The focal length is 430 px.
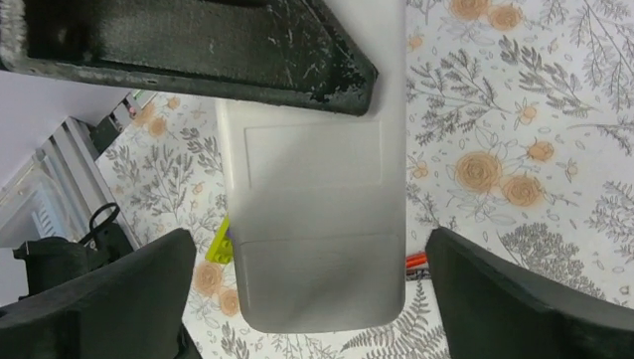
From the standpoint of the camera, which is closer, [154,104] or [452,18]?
[452,18]

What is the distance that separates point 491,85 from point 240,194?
0.359m

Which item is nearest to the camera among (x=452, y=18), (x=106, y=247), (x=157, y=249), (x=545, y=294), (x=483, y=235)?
(x=545, y=294)

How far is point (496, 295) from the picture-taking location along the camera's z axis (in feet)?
0.307

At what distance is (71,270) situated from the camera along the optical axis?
400 mm

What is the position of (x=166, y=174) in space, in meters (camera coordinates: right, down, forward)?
(-0.191, -0.006, 0.543)

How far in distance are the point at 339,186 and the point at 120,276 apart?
0.062 meters

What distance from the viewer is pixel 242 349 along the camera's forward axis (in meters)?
0.438

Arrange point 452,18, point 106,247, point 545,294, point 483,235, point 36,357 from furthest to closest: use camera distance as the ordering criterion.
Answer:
point 106,247 → point 452,18 → point 483,235 → point 545,294 → point 36,357

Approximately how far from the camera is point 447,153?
1.354ft

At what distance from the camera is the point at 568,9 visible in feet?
1.331

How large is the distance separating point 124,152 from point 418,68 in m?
0.399

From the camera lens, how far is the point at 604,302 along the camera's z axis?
0.266ft

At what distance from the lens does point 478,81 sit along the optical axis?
0.421m

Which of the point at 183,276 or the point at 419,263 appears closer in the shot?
the point at 183,276

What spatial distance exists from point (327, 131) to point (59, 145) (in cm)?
65.1

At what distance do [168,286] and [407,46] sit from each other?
0.403 m

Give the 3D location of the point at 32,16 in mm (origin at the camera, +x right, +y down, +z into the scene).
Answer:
(-58, -33, 87)

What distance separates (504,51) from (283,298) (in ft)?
1.244

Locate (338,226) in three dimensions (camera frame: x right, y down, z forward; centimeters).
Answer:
(0.6, 1.4, 12.8)

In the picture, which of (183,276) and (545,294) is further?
(183,276)

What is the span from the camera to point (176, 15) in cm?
9.9

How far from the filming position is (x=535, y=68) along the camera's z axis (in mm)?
403
